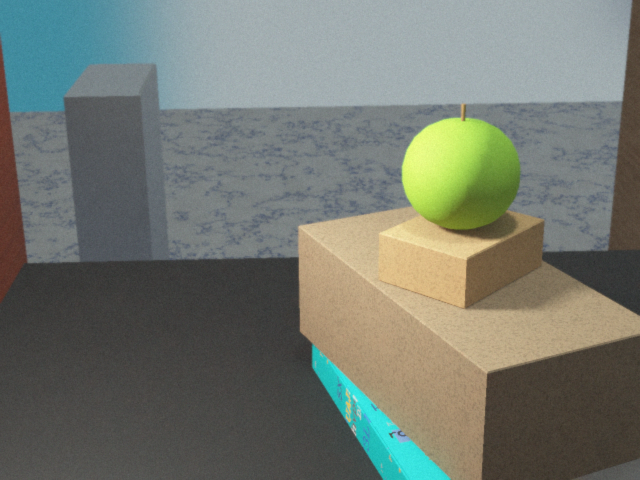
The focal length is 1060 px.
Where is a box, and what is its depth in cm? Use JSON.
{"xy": [460, 257], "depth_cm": 59.7}
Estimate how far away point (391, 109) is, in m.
4.619
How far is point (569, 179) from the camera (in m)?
3.693
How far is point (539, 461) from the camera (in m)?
0.573
